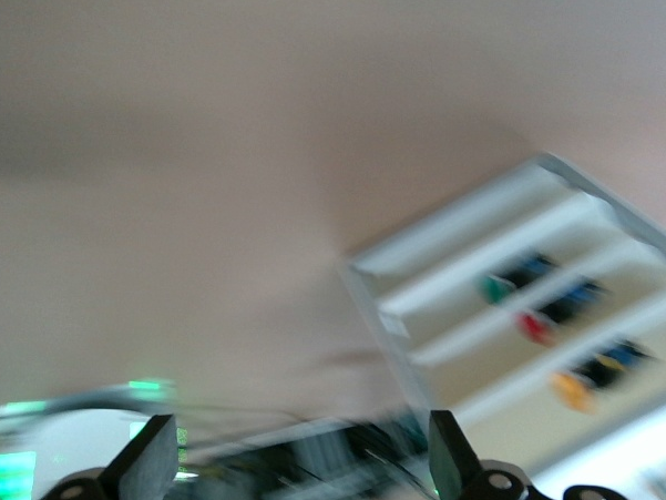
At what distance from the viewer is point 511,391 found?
38.6 centimetres

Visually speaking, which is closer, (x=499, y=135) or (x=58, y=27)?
(x=58, y=27)

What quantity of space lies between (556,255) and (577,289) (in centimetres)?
5.1

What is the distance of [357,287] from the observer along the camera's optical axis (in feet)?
1.61

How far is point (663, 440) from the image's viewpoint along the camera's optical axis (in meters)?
0.38

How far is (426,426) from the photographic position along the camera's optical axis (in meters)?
0.40

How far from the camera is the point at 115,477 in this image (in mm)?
112

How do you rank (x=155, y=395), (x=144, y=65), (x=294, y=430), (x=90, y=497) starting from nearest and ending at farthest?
(x=90, y=497), (x=144, y=65), (x=155, y=395), (x=294, y=430)

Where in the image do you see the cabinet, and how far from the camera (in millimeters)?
[419, 255], 501 millimeters

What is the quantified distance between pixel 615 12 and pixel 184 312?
0.54 m

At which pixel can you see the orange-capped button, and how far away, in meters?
[573,389], 0.375 meters

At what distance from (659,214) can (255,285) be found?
2.276ft

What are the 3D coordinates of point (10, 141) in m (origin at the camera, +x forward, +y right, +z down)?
(0.310, -0.234, -0.079)

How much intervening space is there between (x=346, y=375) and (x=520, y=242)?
1.295ft

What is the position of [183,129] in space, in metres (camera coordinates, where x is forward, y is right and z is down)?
(0.349, -0.121, -0.098)

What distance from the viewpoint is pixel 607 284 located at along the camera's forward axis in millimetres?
417

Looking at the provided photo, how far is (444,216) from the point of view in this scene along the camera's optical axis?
1.639 ft

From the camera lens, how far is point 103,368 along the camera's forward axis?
51.1cm

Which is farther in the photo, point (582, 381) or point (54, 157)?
point (582, 381)
